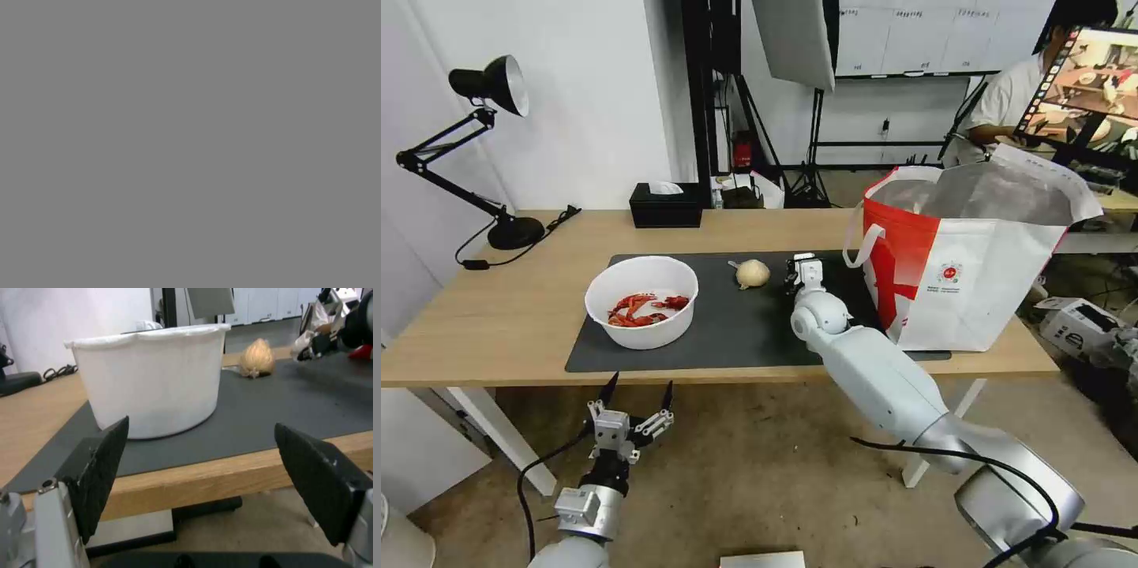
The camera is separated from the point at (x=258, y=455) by 201 millimetres.
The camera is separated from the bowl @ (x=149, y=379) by 200 millimetres.
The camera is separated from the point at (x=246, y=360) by 416 millimetres.
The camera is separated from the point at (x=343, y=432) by 214 millimetres.
